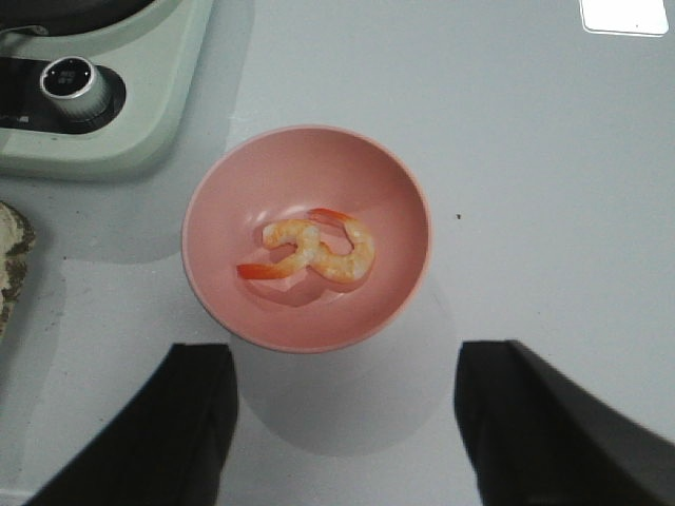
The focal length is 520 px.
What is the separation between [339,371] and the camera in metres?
0.309

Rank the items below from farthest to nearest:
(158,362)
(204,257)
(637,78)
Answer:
(637,78), (158,362), (204,257)

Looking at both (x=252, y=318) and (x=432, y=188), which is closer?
(x=252, y=318)

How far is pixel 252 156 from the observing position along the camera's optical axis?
1.007 feet

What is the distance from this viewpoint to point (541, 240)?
13.49 inches

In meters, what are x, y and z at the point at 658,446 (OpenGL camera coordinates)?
(0.045, -0.029, -0.073)

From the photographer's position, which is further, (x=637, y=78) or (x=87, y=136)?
(x=637, y=78)

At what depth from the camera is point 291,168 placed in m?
0.321

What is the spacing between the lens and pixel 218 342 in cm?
31.6

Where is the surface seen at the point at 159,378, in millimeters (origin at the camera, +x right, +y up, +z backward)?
(-31, -25, -93)

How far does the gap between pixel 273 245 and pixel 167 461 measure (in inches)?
9.85

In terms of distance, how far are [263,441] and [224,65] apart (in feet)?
0.898

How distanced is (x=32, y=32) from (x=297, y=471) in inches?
12.36

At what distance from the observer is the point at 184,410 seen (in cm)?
8.6

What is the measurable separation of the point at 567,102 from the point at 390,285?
208 mm

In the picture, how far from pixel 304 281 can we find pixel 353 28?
220 mm

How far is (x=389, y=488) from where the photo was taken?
0.285m

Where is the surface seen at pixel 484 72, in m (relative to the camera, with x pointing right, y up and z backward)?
(0.115, 0.129, -0.400)

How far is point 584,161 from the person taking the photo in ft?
1.205

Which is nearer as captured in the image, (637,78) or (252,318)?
(252,318)

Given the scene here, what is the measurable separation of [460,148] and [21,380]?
31.8 centimetres

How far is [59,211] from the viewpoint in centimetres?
35.2

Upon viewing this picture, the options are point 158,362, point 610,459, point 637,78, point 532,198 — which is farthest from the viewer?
point 637,78
